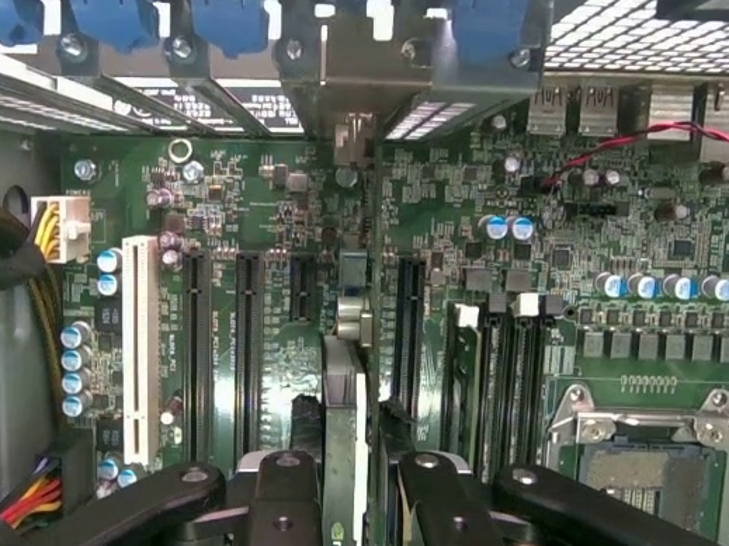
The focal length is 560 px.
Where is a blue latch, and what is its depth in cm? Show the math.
Location: (231, 7)
Edge pixels: (193, 13), (264, 13)
Size in pixels = 264 - 193 = 71 px
Actual size: about 1.1 cm
Depth = focal length * actual size / size in pixels = 560 * 1.1 / 71 = 8.7 cm
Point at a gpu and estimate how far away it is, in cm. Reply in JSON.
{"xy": [346, 428], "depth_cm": 13.8}
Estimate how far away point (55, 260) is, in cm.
18.8
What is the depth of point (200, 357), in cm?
21.6
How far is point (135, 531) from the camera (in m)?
0.09
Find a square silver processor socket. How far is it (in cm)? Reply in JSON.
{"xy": [642, 456], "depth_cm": 21.5}
